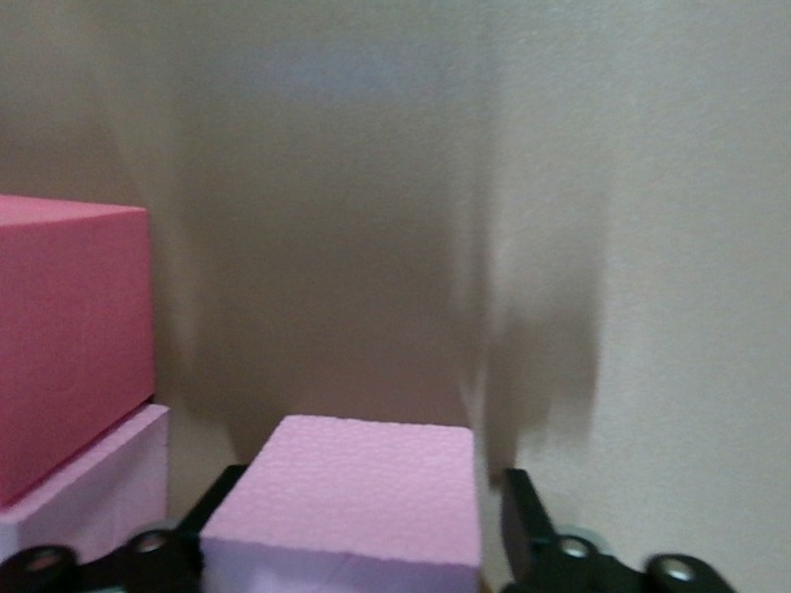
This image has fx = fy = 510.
How should I move — left/right, up/down — so the gripper aims at the pink block at 69,304? A rough figure will do. Reply in plain English. Answer: Go 7 centimetres to the left and 7 centimetres up.
What distance is the small matte pink foam cube at 348,520 from the robot's fingertips? A rough figure will do. Reply in plain English. Answer: About 6 centimetres straight-line.
What's the depth of the pink block at 69,304 in this frame? A rough figure will do. Reply in plain English. Answer: Depth: 12 centimetres.
